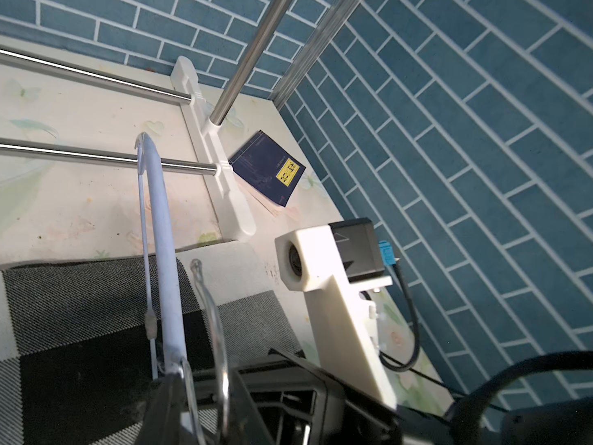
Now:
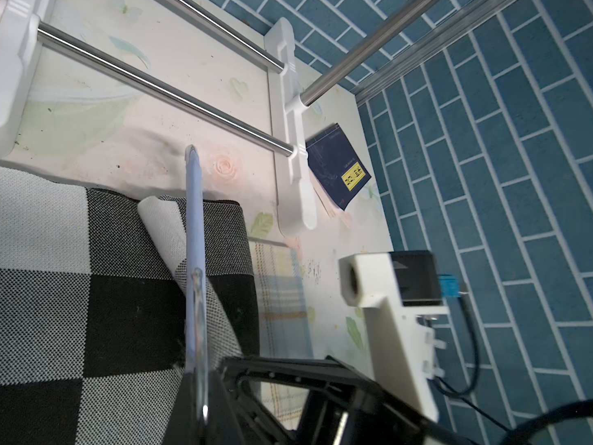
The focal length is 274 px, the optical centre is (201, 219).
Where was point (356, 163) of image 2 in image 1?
[288, 159]
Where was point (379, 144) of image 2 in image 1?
[307, 136]
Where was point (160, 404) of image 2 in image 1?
out of view
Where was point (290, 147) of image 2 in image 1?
[213, 165]
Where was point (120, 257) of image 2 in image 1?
[50, 328]
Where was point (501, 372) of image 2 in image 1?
[476, 308]
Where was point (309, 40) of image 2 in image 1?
[213, 67]
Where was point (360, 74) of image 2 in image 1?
[271, 81]
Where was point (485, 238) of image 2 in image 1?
[419, 190]
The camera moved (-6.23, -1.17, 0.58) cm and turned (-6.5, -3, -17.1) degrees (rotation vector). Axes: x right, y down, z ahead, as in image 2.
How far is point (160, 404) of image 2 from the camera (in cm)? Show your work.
In image 1: out of view, so can't triangulate
Estimated depth ≈ 22.9 cm
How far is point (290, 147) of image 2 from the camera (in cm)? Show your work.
In image 1: (213, 165)
Lens distortion: small
Without the rotation = (213, 165) rotated by (6.5, 3, 17.1) degrees = (248, 140)
Disparity in x = 248 − 290 = -42 px
Pixels from centre = 248 − 201 = 47 px
Depth = (focal length × move right − pixels from centre × move ahead) / disparity = (274 × (-6.23) − 47 × 0.58) / (-42) = (-1707.02 − 27.26) / (-42) = -1734.28 / (-42) = 41.3 cm
